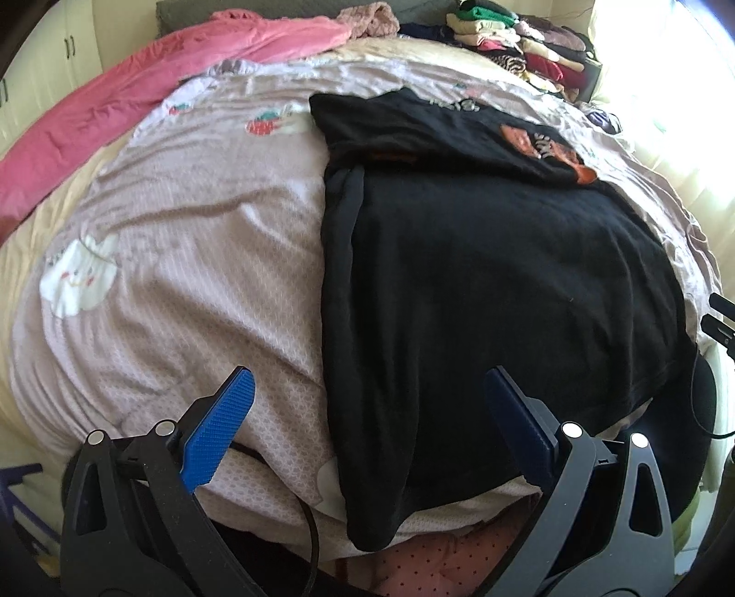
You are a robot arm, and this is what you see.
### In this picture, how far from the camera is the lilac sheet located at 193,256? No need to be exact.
Around 16 cm.

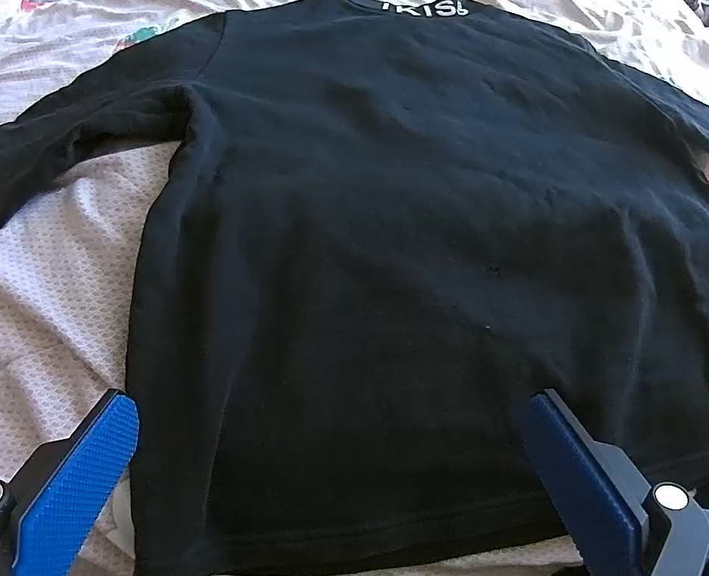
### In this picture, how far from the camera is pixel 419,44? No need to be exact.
Around 36 cm.

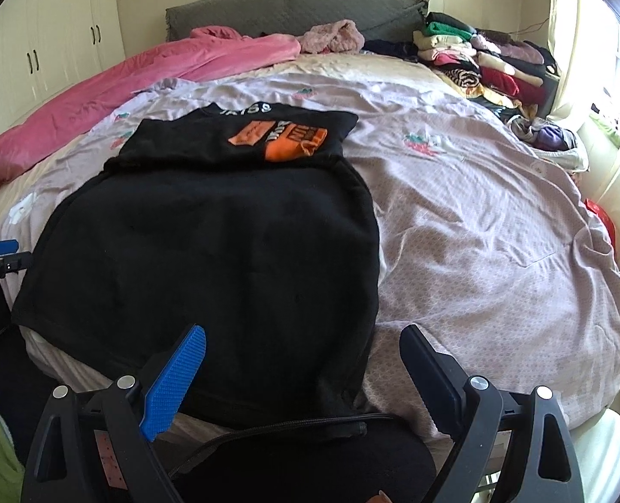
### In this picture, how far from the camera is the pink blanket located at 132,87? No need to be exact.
Around 66 cm.

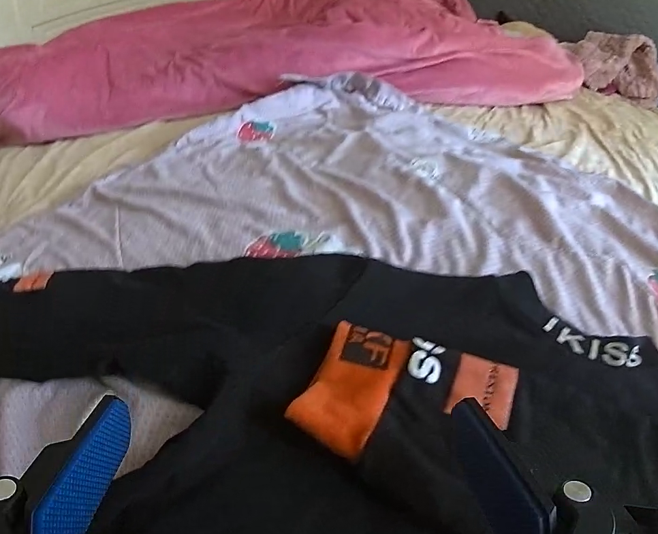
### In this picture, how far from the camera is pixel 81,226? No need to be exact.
Around 40 cm.

